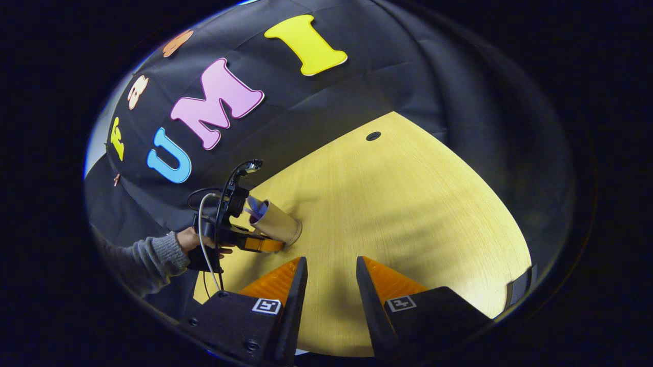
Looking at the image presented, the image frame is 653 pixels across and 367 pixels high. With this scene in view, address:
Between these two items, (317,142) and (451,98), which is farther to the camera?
(317,142)

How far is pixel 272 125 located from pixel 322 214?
415 millimetres

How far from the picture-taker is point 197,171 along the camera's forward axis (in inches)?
25.02

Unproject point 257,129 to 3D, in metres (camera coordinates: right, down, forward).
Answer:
(-0.259, -0.230, 0.554)

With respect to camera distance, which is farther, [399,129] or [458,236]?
[399,129]

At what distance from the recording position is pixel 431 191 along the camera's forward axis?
0.245m

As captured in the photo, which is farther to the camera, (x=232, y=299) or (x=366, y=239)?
(x=366, y=239)

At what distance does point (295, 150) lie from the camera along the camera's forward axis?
2.154 ft

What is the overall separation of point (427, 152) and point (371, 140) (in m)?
0.201

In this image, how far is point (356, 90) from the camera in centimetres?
48.1

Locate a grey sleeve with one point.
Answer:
(148, 258)

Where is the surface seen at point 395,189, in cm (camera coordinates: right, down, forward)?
(13.5, 1.2, 30.0)

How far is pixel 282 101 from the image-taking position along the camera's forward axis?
0.487 m

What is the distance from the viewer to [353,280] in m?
0.214

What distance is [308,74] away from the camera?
1.383 feet

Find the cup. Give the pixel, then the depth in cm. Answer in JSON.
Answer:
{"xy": [276, 227], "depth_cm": 32.9}

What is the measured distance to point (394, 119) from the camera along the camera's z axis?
0.492m

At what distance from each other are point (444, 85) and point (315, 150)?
23.06 inches

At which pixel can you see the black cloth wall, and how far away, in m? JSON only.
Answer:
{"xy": [358, 85], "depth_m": 0.466}

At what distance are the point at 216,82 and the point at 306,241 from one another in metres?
0.642
